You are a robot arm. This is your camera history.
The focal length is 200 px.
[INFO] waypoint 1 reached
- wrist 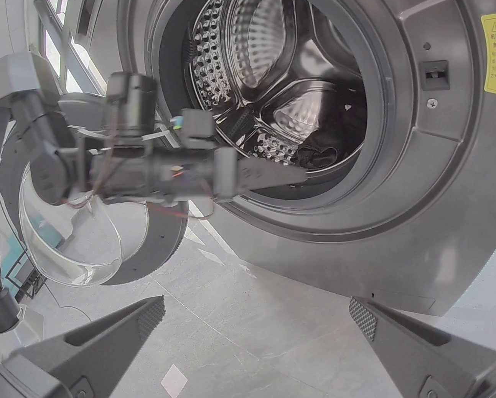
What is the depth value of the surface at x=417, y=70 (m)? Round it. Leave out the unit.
0.10
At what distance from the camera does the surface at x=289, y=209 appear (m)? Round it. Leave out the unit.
0.30
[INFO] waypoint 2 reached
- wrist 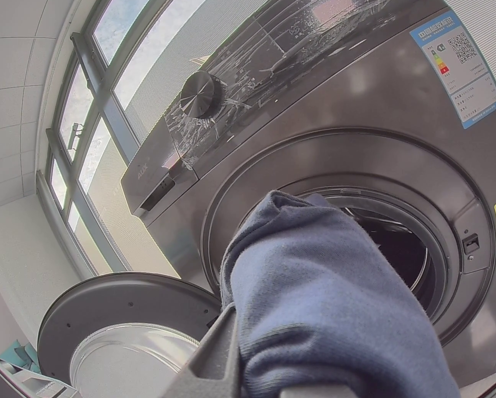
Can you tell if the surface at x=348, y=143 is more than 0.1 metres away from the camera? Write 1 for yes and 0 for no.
1
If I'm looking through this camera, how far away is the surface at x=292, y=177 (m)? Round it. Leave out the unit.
0.23
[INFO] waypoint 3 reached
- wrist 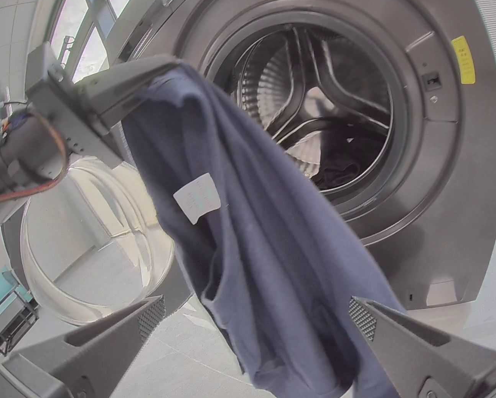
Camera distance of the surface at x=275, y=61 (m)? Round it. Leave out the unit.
0.48
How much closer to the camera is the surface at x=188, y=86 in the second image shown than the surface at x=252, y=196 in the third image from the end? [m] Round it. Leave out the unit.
0.12
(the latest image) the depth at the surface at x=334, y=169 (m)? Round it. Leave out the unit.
0.38
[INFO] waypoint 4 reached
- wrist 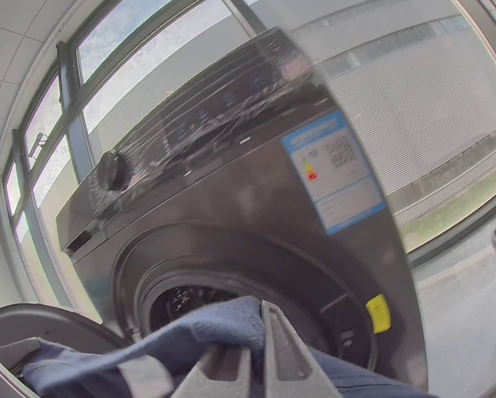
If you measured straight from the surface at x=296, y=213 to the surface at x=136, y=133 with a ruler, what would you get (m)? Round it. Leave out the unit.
0.23
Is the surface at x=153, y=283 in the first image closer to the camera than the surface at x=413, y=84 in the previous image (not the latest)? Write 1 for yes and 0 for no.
0
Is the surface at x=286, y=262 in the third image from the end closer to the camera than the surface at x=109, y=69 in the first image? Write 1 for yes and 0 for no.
1
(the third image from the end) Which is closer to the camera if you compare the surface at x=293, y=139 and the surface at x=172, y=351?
surface at x=293, y=139
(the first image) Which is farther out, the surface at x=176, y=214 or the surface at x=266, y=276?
surface at x=266, y=276
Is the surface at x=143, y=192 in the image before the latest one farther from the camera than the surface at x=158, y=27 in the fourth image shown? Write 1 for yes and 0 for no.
0
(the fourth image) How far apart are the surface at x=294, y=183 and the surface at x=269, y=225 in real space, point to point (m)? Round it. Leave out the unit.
0.05
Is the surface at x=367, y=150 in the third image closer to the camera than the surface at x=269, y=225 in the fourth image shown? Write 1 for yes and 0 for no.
0
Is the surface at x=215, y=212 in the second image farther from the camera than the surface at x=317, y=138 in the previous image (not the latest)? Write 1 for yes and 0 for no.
0
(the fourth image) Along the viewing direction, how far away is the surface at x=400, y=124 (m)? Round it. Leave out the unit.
0.80
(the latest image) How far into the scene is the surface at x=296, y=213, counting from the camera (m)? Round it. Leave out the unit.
0.20
